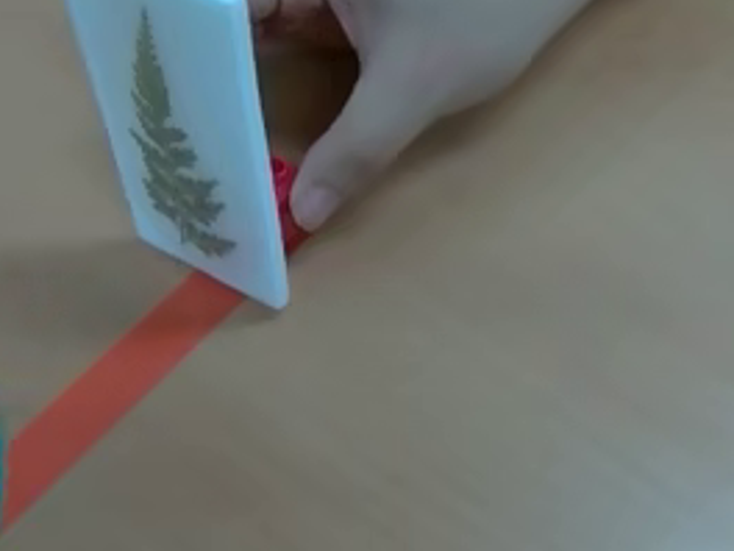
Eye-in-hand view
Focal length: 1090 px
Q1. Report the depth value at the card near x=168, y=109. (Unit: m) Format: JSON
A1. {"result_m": 0.312}

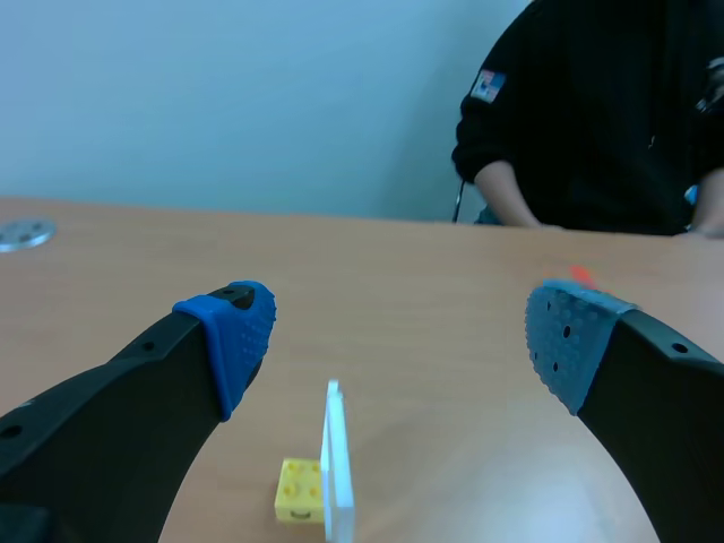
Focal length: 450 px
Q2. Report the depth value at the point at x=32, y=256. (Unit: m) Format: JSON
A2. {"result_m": 0.490}

